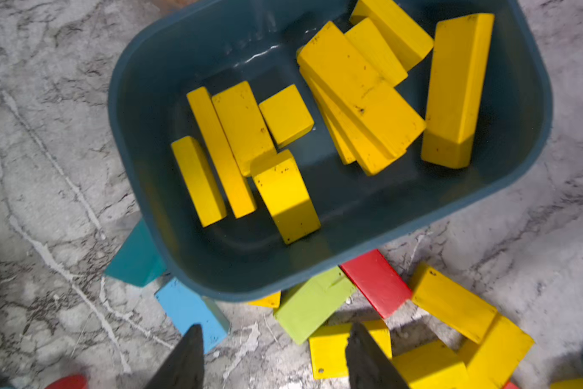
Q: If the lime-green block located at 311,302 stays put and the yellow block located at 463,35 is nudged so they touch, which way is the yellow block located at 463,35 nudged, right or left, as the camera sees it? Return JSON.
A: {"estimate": "left"}
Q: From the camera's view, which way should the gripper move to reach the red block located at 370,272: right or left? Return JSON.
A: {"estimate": "right"}
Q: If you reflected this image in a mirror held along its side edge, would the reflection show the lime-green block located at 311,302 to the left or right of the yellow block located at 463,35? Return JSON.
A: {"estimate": "right"}
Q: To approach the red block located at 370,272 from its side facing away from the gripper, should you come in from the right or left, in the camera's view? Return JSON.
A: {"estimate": "right"}
